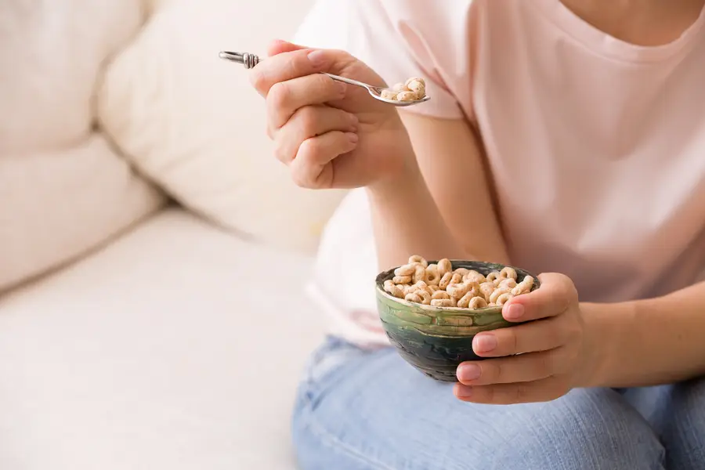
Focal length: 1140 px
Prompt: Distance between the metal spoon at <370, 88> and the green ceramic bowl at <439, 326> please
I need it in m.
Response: 0.18m

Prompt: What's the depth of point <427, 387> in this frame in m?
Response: 0.97m

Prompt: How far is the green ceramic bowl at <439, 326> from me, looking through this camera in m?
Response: 0.76m

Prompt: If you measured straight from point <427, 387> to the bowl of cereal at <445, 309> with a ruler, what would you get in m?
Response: 0.22m

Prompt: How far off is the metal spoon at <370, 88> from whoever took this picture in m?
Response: 0.83m

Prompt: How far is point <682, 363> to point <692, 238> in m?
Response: 0.12m

